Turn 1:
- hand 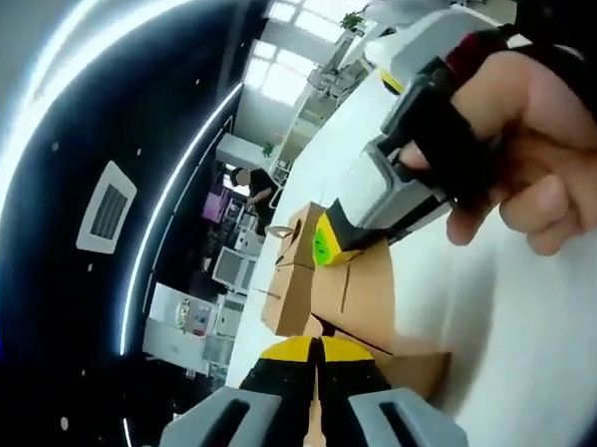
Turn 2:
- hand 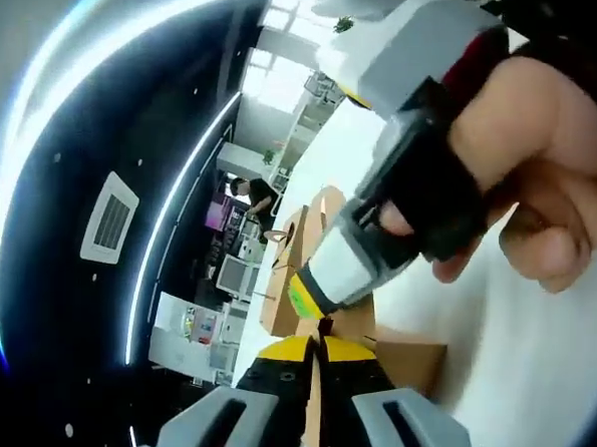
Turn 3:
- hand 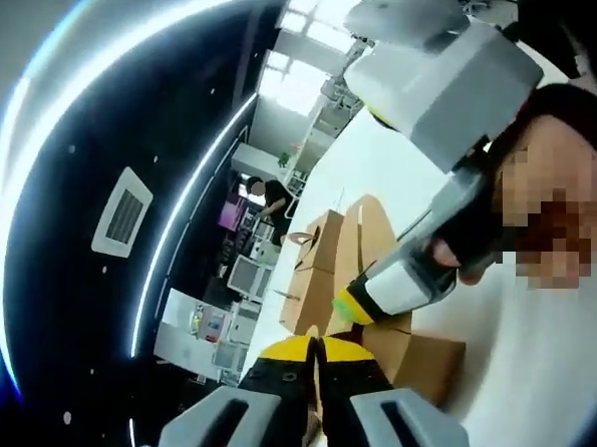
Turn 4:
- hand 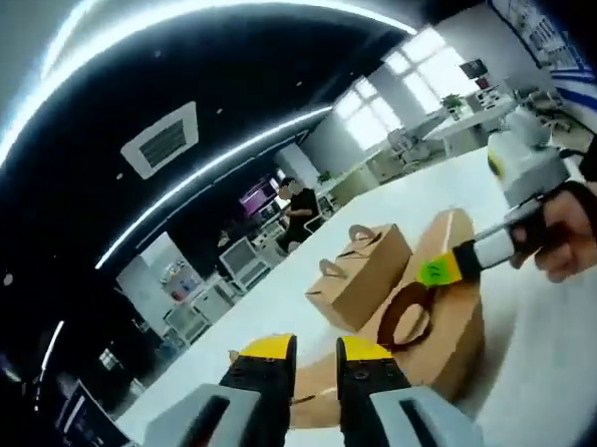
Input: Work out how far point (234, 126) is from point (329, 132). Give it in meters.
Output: 3.50
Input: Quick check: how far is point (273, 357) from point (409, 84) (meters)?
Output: 5.15
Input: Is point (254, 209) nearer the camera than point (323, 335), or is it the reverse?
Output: point (323, 335)
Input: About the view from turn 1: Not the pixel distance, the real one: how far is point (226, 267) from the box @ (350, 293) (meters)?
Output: 2.59
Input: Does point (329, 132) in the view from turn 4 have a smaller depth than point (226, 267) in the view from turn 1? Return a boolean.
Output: false
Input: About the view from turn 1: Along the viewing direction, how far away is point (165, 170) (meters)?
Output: 3.01
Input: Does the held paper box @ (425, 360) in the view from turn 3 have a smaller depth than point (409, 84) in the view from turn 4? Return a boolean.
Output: true
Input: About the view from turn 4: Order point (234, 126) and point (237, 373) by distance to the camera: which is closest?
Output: point (237, 373)
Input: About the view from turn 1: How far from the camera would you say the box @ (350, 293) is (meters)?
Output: 0.12
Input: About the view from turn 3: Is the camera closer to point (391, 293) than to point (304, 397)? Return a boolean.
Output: false
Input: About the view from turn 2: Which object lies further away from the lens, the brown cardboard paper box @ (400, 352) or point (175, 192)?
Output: point (175, 192)
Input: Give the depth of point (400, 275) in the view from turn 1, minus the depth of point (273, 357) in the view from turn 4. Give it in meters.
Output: 0.12
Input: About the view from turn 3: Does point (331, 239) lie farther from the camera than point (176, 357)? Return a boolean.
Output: false
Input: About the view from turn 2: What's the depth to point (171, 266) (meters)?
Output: 4.56
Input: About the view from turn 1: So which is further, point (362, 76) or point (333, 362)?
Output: point (362, 76)
